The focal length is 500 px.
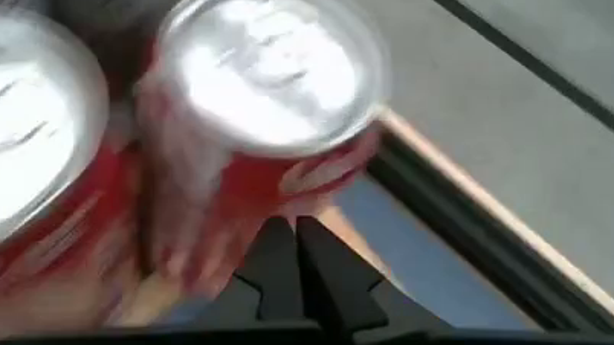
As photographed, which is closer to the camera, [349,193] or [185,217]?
[185,217]

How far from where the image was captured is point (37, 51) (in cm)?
9.5

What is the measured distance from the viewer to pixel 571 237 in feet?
4.223

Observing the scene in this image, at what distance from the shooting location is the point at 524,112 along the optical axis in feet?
4.729

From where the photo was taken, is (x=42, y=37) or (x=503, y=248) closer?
(x=42, y=37)

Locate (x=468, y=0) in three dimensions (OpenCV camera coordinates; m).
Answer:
(0.495, -0.535, 1.586)

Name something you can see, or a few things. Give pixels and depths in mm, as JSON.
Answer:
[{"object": "red cans", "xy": [245, 167], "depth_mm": 111}]

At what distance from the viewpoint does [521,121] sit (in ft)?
4.658

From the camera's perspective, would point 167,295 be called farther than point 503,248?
No

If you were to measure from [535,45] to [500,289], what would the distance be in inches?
59.42

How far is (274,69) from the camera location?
0.114 meters

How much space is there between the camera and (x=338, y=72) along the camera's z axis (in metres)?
0.118

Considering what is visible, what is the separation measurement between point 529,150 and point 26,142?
144.1 centimetres

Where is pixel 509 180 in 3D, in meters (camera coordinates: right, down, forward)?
(0.502, 0.020, 1.314)

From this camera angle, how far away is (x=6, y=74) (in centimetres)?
9.1

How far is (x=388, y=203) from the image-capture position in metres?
0.259

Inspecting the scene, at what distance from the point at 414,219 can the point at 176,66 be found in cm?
18.1

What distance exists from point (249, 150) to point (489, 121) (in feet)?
4.529
